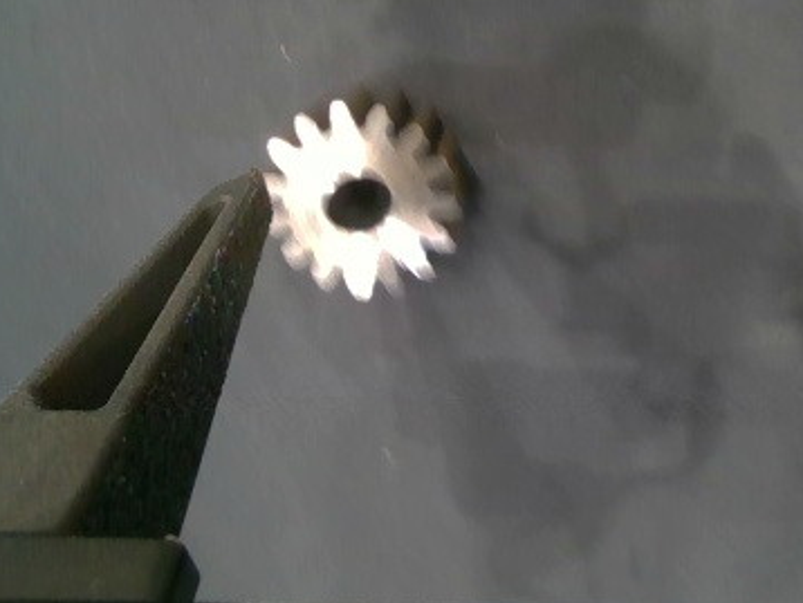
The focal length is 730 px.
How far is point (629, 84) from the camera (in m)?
0.173
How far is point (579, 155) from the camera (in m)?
0.180
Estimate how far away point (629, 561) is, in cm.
22.4
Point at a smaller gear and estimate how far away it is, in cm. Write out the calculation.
Pixel: (362, 196)
Edge pixels: (363, 95), (363, 299)
Span in pixels = 299 - 95 = 204 px
Real span ≈ 4.9 cm
Distance from the camera = focal length * real span / span in pixels = 730 * 4.9 / 204 = 17.5 cm
